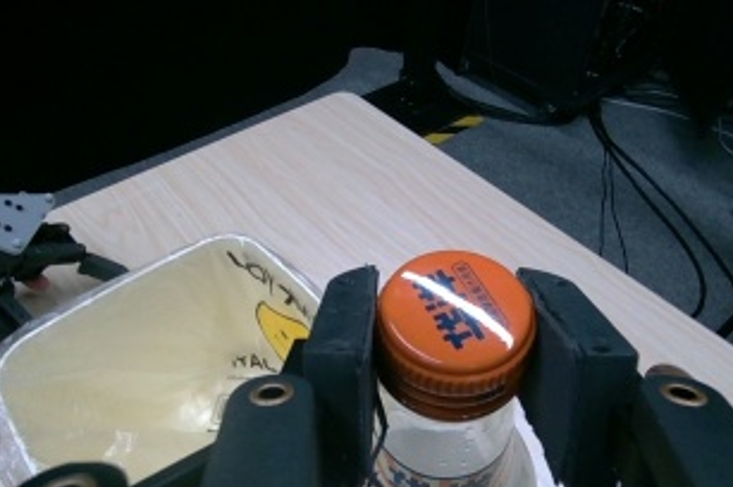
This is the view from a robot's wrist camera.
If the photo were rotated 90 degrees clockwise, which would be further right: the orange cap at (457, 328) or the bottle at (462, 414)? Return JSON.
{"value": "the orange cap"}

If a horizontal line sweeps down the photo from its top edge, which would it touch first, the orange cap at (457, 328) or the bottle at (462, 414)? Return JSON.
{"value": "the orange cap"}

